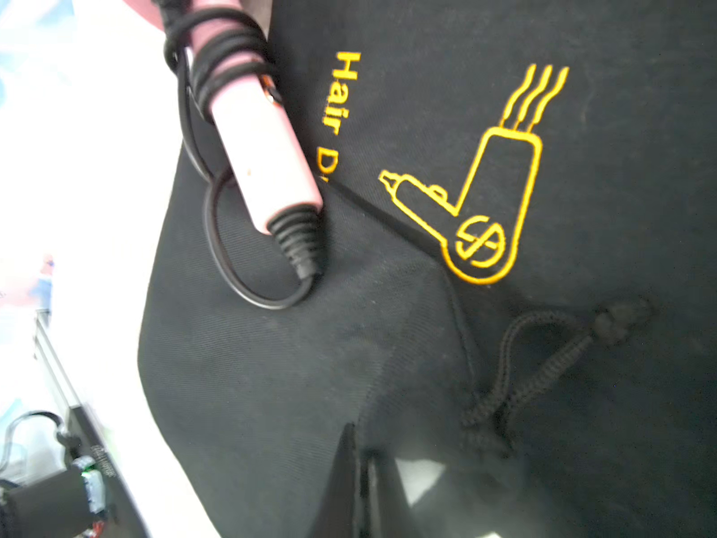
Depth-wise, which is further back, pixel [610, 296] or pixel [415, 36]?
Pixel [415, 36], it's more distant.
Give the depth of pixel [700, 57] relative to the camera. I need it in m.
0.077 m from the camera.
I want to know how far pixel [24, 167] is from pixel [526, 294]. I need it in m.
Just about 0.619 m.
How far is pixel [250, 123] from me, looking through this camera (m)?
I'd estimate 0.132 m.
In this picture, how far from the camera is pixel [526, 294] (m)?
Close to 0.099 m.
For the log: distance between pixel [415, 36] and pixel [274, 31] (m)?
About 0.084 m, straight-line.
